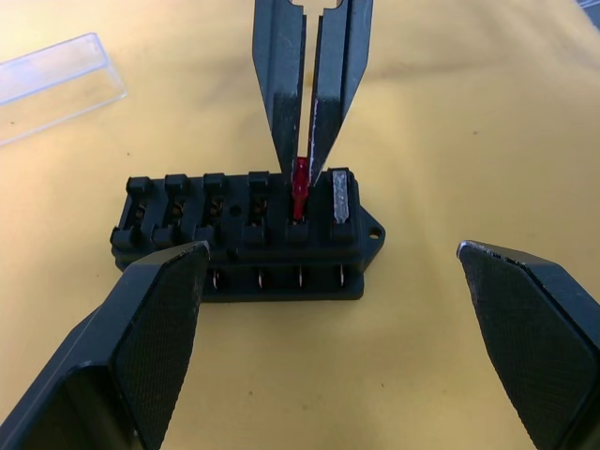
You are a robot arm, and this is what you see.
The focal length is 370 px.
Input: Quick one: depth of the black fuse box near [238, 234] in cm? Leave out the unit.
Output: 12.9
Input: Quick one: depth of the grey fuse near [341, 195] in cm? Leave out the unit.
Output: 12.9
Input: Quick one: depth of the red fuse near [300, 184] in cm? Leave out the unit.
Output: 12.0
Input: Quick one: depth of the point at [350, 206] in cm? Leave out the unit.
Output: 12.8
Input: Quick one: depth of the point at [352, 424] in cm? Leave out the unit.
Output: 11.6
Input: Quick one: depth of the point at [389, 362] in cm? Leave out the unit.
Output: 12.5
